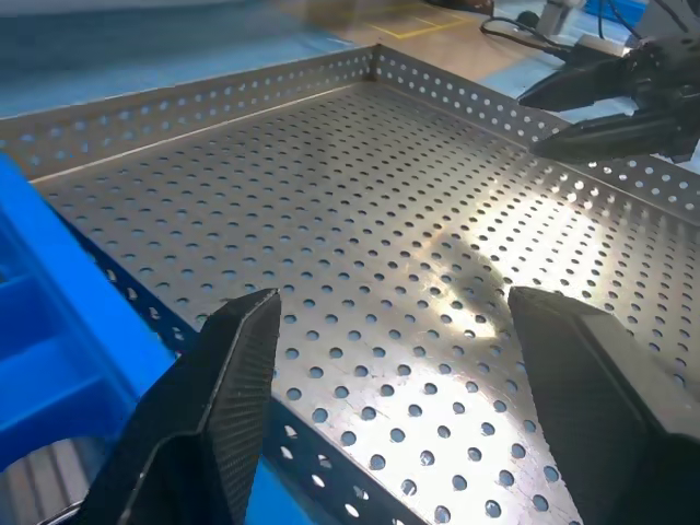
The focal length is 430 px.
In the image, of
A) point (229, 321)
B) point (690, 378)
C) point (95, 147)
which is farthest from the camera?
point (95, 147)

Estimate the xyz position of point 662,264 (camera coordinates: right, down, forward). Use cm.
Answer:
(23.1, -0.1, 31.5)

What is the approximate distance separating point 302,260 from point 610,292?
0.20 metres

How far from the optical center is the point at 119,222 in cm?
26.0

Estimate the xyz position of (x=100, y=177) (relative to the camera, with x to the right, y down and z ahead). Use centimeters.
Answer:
(-16.8, -5.9, 28.6)

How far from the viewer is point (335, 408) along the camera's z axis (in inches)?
7.42

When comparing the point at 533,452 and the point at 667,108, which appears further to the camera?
the point at 667,108

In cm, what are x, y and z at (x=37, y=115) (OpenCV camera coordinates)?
(-18.6, -8.9, 25.1)

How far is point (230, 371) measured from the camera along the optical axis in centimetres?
7.0

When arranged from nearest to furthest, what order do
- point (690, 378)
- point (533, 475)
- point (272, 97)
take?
point (533, 475)
point (690, 378)
point (272, 97)

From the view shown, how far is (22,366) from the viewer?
16.4 centimetres

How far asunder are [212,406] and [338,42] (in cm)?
63.1

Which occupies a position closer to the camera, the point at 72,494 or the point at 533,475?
the point at 72,494

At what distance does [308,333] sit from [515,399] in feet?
0.35

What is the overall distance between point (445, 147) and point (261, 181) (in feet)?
0.61

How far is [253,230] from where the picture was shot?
27.1cm

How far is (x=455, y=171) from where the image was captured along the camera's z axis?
14.68 inches

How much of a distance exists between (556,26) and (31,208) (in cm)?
92.0

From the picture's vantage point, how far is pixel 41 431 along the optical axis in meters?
0.13

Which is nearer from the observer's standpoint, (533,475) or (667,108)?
(533,475)

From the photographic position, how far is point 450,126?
0.45 metres

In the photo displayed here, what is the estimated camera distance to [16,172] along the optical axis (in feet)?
0.58

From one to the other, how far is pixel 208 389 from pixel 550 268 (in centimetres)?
27.5
